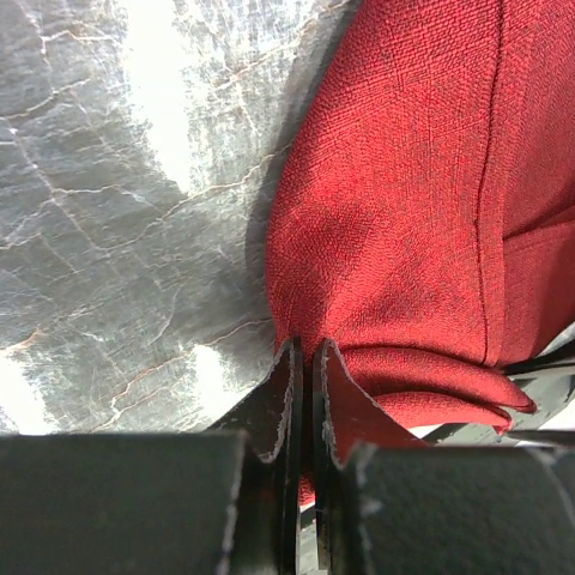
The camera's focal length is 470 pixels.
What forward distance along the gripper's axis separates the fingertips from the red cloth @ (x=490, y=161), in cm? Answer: Still 6.8cm.
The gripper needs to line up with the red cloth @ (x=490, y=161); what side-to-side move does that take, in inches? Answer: Estimate: 2.7in right.
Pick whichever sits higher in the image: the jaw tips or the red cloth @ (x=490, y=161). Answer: The red cloth @ (x=490, y=161) is higher in the image.
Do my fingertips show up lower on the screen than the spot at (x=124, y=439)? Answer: No.
